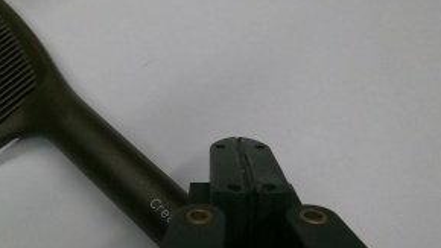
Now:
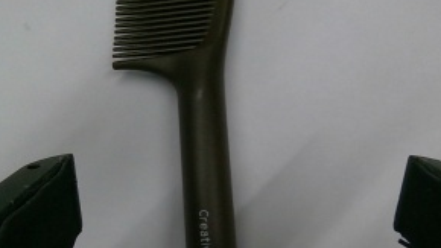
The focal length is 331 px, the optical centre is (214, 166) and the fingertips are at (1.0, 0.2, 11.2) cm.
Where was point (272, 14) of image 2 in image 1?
[137, 71]
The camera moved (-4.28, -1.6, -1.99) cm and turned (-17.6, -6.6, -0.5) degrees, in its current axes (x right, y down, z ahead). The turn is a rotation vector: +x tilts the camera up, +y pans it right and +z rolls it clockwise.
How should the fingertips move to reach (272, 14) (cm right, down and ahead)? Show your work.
Match in image 1: (137, 71)
Lens distortion: small
With the camera's turn undone = (137, 71) rotated by (17.6, 6.6, 0.5) degrees = (169, -51)
Disparity in x = 169 - 272 = -103 px
Pixels from centre = 169 - 214 = -45 px
Depth = (focal length * move right - pixels from centre * move ahead) / disparity = (331 * (-4.28) - (-45) * (-1.99)) / (-103) = (-1416.68 - 89.55) / (-103) = -1506.23 / (-103) = 14.6 cm
Right of the camera = (x - centre x) * depth / focal length = (272 - 214) * 14.6 / 331 = 2.6 cm
Down from the camera = (y - centre y) * depth / focal length = (14 - 166) * 14.6 / 331 = -6.7 cm
Offset = (right, down, depth) - fingertips = (2.6, -6.7, 14.6) - (1.0, 0.2, 11.2) = (1.6, -6.9, 3.4) cm
If I closed now, would that point be between the fingertips? no
